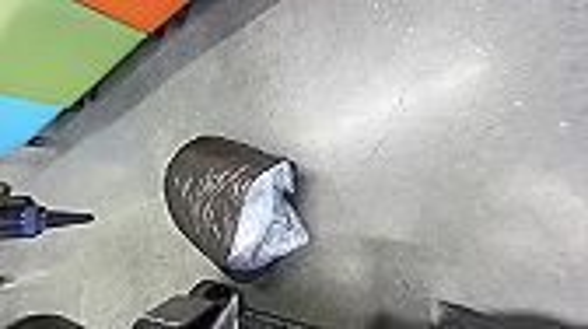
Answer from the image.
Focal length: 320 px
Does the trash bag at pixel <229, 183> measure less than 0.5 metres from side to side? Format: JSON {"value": true}
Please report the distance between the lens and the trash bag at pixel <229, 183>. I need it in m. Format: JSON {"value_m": 0.677}
